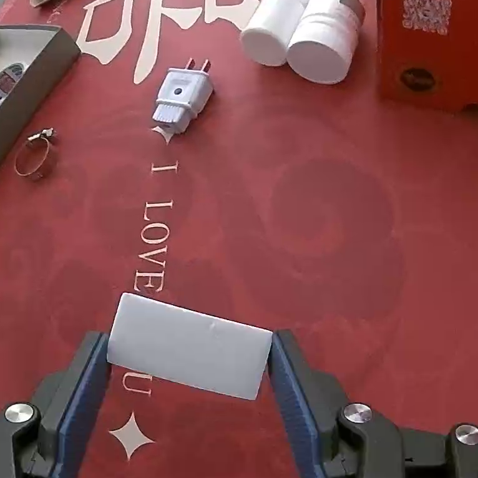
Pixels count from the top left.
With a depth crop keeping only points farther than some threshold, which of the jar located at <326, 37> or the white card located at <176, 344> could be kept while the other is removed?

The jar.

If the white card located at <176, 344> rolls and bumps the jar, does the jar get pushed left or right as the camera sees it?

Right.

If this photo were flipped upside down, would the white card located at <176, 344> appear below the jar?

No.

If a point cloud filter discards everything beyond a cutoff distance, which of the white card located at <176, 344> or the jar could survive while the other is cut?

The white card.

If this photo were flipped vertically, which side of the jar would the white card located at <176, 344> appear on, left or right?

Left.

